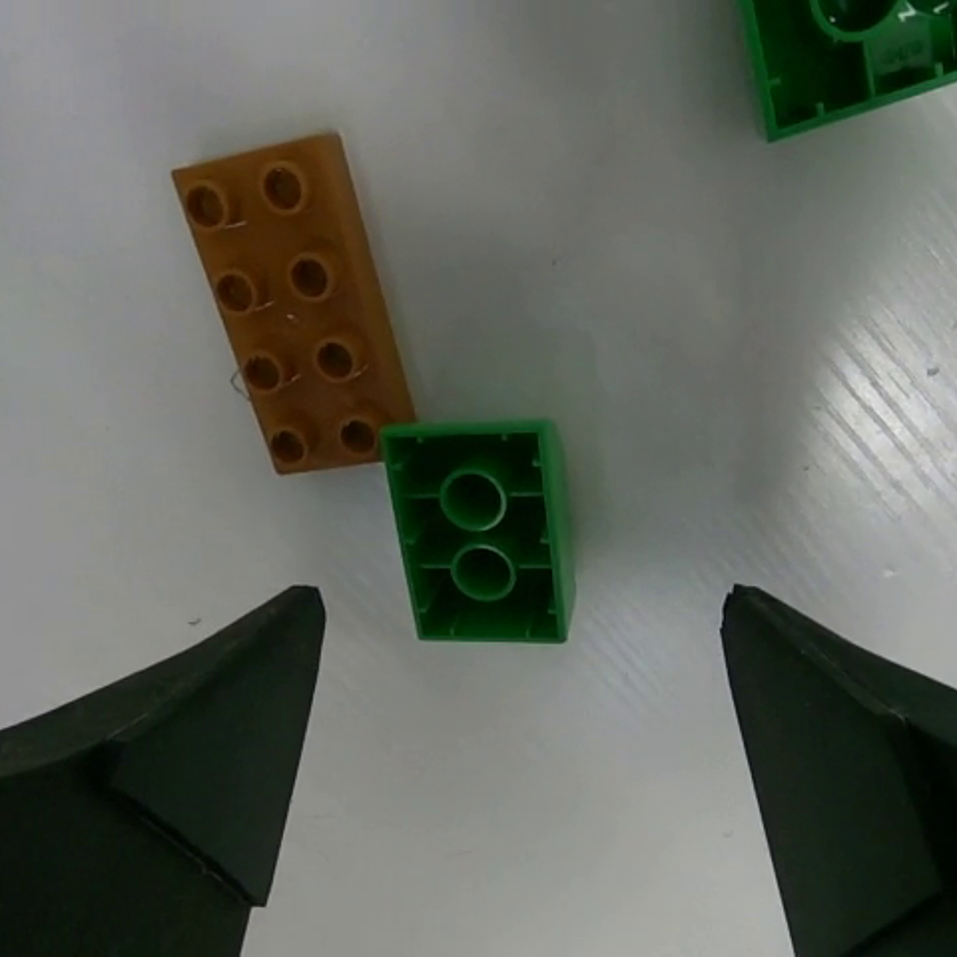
(1) to avoid bumping into the orange-brown brick at x=274, y=214, should the gripper go left or right?
Solution: right
(2) When the green brick at x=477, y=489 is moved to the orange-brown brick at x=274, y=214, is the motion up or down in the image?
Solution: up
(3) In the wrist camera image, does the green brick at x=477, y=489 need to be moved right or left to be at the orange-brown brick at x=274, y=214?
Solution: left
